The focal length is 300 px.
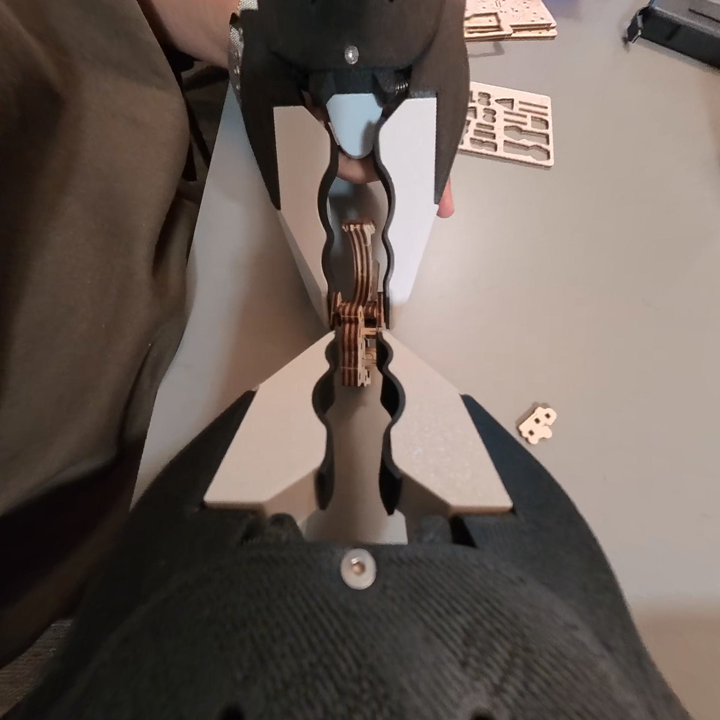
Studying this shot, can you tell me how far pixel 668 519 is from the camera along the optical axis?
0.577ft

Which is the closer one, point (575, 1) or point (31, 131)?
point (31, 131)

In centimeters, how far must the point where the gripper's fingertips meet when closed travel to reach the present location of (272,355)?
6.9

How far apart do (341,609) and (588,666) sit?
3.4 cm

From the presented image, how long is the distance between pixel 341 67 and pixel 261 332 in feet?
0.449

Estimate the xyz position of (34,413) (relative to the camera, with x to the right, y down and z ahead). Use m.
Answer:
(-0.153, 0.025, 0.142)

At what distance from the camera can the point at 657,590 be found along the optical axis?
6.45 inches

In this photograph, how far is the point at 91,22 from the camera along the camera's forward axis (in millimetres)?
155

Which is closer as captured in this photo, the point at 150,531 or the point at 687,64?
the point at 150,531

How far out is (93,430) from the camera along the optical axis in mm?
150

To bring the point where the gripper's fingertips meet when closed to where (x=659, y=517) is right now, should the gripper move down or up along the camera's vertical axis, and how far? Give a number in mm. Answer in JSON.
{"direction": "down", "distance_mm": 106}

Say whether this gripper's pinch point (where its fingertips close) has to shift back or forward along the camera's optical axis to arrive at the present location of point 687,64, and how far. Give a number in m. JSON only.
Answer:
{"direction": "forward", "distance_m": 0.169}

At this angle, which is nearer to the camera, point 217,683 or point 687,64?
point 217,683

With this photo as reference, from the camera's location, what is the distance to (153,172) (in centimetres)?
17.3

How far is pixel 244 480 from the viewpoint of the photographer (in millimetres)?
68

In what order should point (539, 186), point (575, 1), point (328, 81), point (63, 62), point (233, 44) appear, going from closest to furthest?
1. point (328, 81)
2. point (63, 62)
3. point (233, 44)
4. point (539, 186)
5. point (575, 1)

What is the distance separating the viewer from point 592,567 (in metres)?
0.054

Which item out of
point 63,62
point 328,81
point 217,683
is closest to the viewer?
point 217,683

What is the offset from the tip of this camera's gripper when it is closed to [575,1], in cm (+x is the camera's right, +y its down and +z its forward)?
(24.7, -39.6, 19.4)

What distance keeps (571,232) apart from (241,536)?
0.296 metres

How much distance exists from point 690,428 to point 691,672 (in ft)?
0.425

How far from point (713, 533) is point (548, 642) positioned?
0.230 meters

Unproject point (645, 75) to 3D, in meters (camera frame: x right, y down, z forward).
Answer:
(0.293, -0.292, 0.310)

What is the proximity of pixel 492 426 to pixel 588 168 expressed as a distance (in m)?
0.306

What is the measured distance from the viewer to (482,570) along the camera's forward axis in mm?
50

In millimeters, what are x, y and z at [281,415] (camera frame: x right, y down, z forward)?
(-22, 16, 85)

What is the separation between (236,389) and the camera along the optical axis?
0.184 metres
